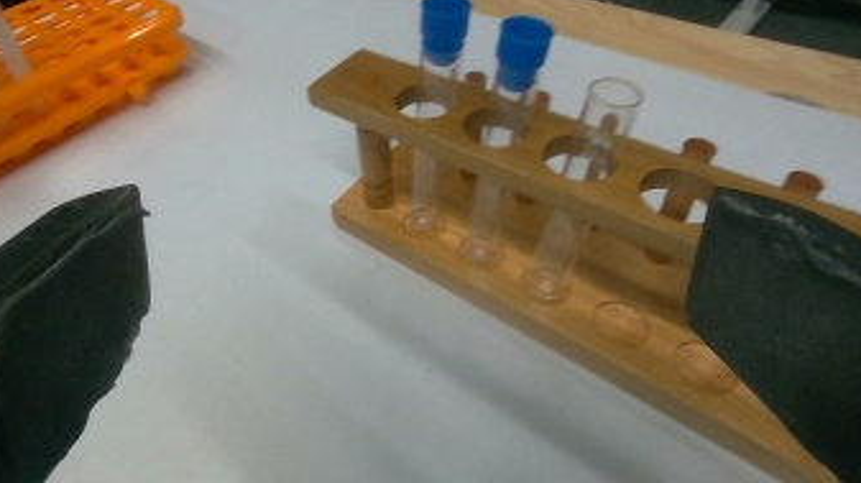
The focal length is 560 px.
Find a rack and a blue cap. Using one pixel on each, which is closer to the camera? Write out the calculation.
Rack: pixel (617, 328), depth ≈ 20.9 cm
Blue cap: pixel (527, 34), depth ≈ 16.6 cm
Compare the depths: 16.6 < 20.9
Closer: blue cap
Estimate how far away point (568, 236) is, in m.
0.20
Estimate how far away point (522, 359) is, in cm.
22.0
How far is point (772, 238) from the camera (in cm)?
7.0
